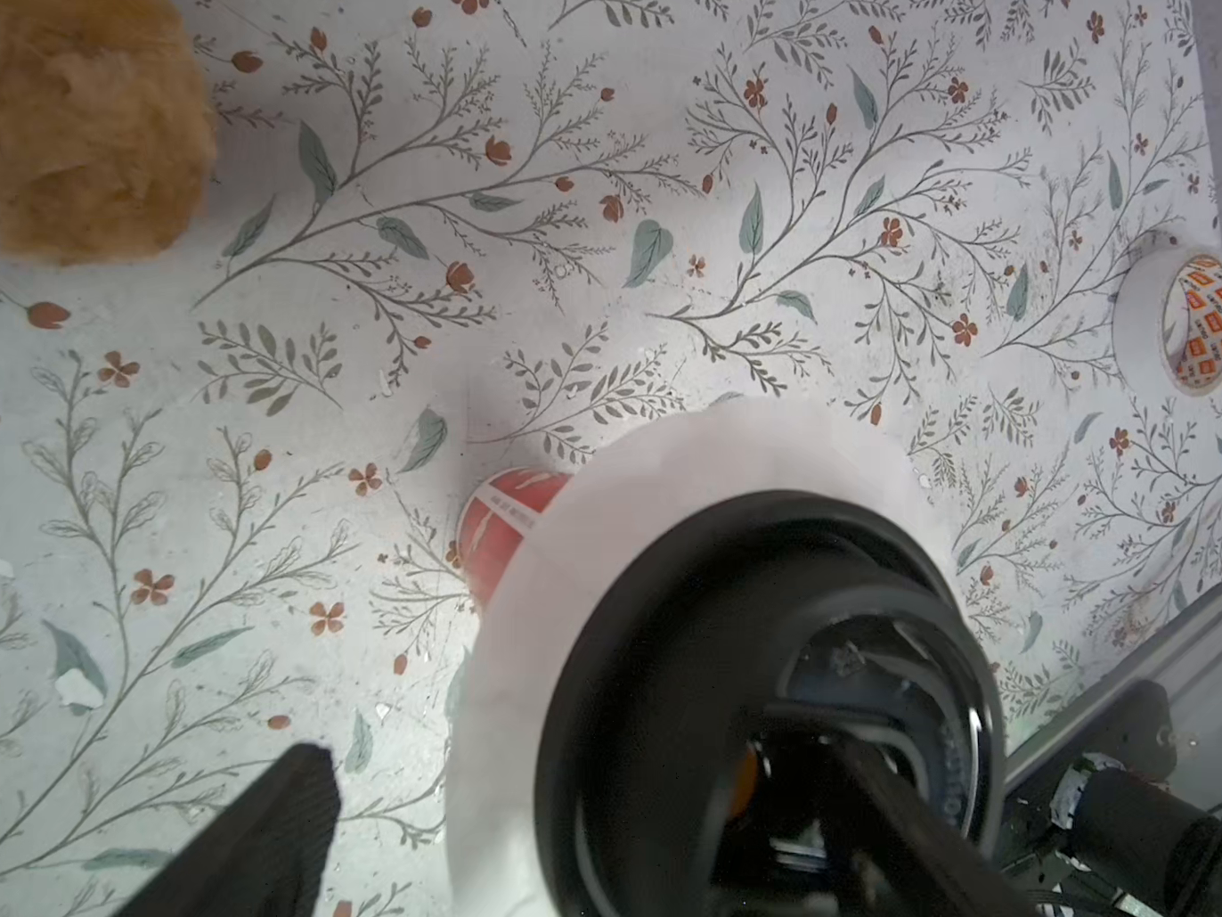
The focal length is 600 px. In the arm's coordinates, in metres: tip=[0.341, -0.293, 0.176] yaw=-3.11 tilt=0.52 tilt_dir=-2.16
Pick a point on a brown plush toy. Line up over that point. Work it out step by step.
Brown plush toy: pixel (58, 121)
Where the gripper would land: (469, 552)
Offset right in the picture ≈ -0.108 m
Offset up in the picture ≈ 0.123 m
Picture right, in the arm's axes = (cos(yaw), sin(yaw)) = (cos(-3.11), sin(-3.11)) = (-1.000, -0.032)
Picture up, in the arm's axes = (-sin(yaw), cos(yaw)) = (0.032, -1.000)
Move = offset right * picture right + offset up * picture up = -0.108 * (-1.000, -0.032) + 0.123 * (0.032, -1.000) = (0.112, -0.120) m
Goal = tip + move = (0.341, -0.293) + (0.112, -0.120) = (0.453, -0.413) m
Distance to move = sqrt(0.112^2 + (-0.120)^2) = 0.164 m
Lined up already (within 0.02 m)? 0.164 >= 0.02, so no
